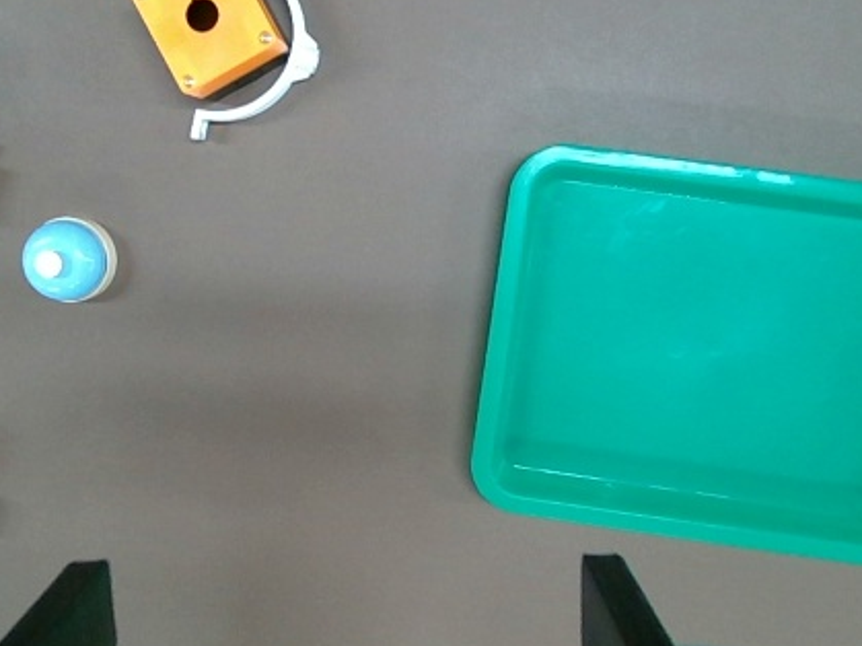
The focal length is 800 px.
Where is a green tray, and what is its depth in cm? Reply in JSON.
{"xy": [735, 354], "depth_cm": 57.5}
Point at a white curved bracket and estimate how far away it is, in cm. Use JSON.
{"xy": [301, 62], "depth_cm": 55.7}
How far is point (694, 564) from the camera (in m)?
0.60
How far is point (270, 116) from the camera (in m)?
0.58
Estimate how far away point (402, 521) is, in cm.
61.0
